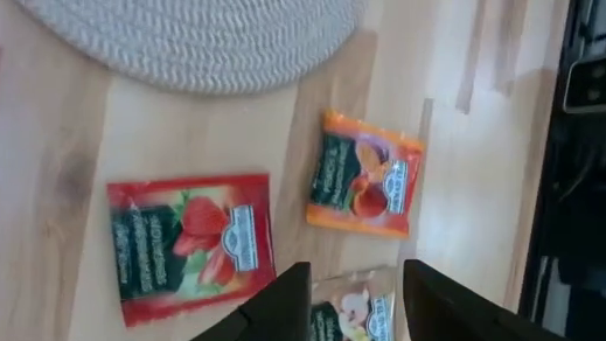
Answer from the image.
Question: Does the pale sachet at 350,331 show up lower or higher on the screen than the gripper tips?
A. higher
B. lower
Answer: B

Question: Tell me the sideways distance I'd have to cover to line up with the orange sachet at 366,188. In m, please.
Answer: right: 0.014 m

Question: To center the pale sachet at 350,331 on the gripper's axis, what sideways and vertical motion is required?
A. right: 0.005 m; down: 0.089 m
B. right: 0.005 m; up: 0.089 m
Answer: A

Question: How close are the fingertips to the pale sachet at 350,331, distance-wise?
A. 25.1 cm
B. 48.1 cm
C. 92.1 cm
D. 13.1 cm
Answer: D

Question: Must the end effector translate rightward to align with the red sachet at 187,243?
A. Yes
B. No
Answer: B

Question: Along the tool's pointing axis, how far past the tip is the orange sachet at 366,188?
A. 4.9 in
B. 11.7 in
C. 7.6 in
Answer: A

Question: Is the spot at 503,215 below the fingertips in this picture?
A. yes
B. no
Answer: B

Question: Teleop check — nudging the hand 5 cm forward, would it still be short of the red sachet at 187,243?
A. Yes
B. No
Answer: A

